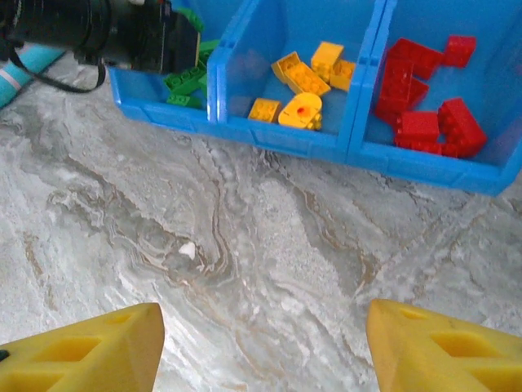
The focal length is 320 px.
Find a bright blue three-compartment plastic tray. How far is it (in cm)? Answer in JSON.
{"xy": [258, 32], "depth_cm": 39.3}
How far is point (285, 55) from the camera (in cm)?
48.1
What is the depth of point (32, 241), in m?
0.40
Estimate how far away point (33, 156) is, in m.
0.47
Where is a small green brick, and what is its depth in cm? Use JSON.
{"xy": [176, 100], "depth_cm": 43.2}
